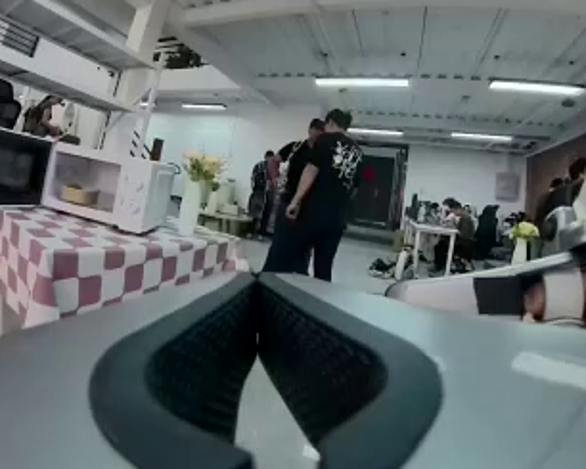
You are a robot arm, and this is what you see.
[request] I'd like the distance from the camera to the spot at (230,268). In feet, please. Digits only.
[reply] 4.1
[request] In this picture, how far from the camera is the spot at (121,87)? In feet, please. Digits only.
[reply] 7.1
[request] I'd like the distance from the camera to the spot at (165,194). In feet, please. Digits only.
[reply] 3.5
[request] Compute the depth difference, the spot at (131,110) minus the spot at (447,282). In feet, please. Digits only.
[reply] 5.8
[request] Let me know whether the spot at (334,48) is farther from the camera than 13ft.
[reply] nope
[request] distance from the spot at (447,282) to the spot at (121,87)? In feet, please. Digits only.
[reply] 9.7
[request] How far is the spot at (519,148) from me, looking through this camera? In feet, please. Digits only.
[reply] 16.7
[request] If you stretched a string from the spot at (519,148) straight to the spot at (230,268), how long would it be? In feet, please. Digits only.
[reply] 21.3
